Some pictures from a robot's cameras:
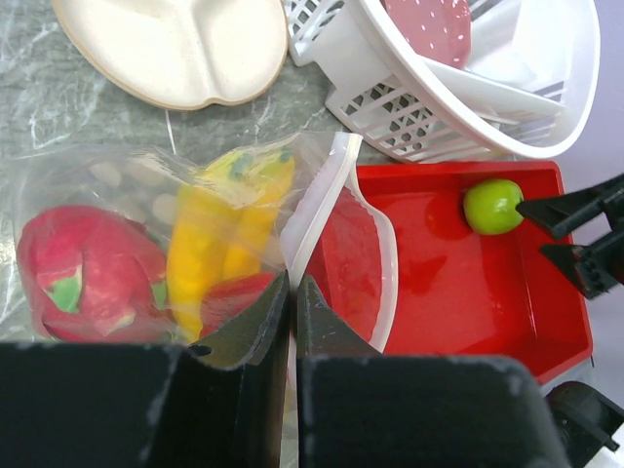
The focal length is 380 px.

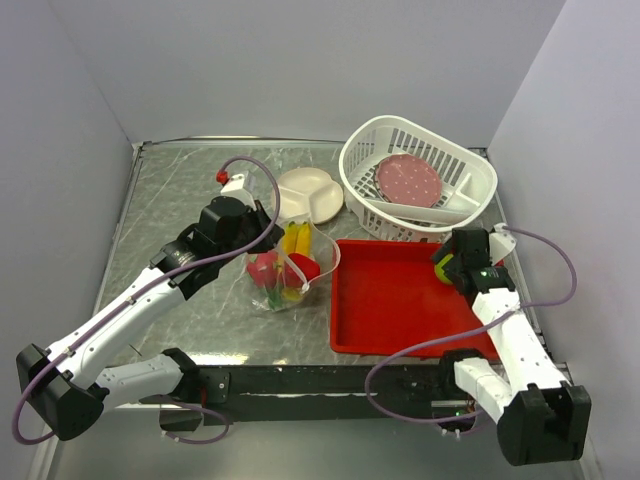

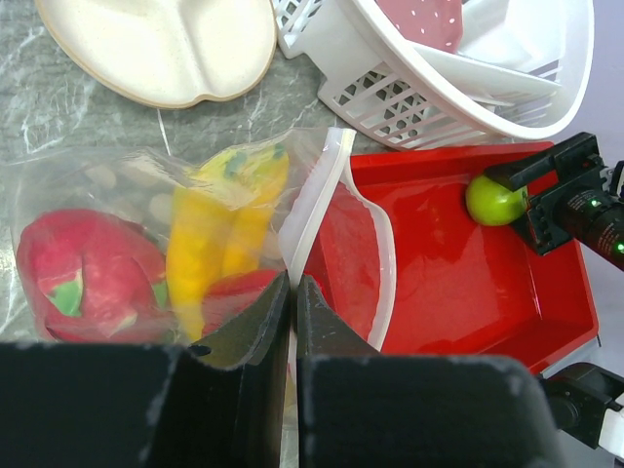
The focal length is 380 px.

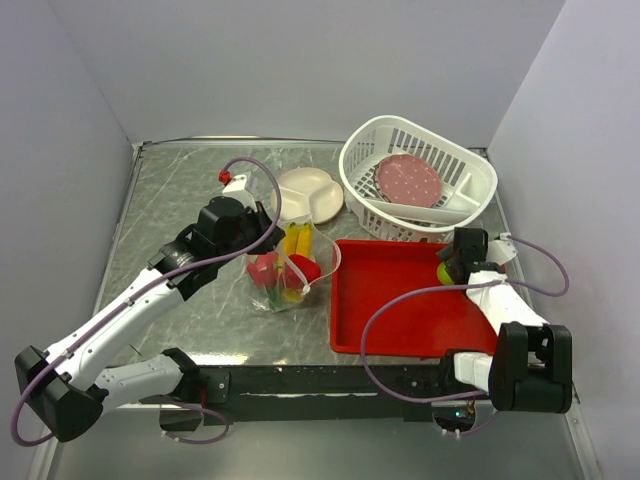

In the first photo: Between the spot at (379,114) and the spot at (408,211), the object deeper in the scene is the spot at (408,211).
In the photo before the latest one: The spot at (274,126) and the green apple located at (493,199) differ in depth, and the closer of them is the spot at (274,126).
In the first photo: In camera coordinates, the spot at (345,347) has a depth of 3.1 in.
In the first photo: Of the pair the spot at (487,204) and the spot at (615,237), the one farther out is the spot at (487,204).
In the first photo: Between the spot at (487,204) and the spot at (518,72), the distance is 7.6 in.
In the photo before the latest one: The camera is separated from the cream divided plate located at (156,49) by 13.8 in.
